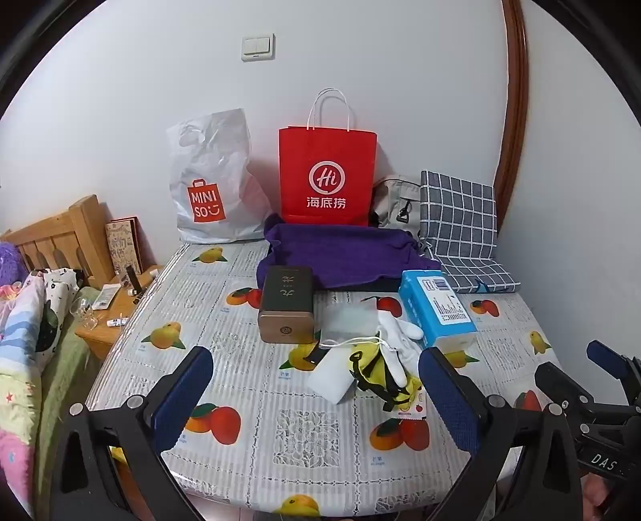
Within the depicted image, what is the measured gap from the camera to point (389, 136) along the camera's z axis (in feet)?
1.926

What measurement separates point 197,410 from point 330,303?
0.940 feet

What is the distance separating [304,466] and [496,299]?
0.525 m

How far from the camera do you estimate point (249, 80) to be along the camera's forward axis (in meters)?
0.481

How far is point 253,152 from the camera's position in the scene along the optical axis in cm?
60.7

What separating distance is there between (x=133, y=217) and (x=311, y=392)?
0.843 metres

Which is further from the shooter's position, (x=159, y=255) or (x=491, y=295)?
(x=159, y=255)

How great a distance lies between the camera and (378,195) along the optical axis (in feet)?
2.082

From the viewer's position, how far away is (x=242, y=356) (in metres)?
0.345

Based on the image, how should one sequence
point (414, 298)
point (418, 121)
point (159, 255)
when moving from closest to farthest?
point (414, 298) → point (418, 121) → point (159, 255)

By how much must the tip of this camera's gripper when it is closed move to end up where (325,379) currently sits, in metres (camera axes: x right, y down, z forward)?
(0.011, 0.091, 0.158)

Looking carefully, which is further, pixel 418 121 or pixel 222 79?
pixel 418 121

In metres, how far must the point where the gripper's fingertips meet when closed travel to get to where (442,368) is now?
0.068

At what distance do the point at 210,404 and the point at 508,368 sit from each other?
488 mm

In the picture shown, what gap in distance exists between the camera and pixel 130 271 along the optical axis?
62.3 cm

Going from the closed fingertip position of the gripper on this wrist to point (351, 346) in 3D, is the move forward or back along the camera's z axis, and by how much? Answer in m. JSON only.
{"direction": "forward", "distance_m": 0.181}

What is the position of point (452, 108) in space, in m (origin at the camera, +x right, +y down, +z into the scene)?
(0.401, -0.502, 0.514)

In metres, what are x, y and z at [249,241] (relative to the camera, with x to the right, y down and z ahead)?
(-0.169, -0.093, 0.600)

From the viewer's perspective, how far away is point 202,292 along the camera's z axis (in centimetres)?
44.7

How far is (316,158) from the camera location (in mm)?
521

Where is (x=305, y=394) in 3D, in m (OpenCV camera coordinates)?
(-0.015, 0.155, 0.302)

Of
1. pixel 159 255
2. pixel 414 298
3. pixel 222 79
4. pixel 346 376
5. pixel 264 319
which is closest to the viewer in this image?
pixel 346 376

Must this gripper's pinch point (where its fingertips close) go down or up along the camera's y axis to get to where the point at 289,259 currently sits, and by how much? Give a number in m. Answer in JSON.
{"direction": "up", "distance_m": 0.076}

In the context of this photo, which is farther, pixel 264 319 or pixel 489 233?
pixel 489 233

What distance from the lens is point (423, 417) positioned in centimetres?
27.1

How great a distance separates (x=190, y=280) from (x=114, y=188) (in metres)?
0.578

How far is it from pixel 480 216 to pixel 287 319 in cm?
57.9
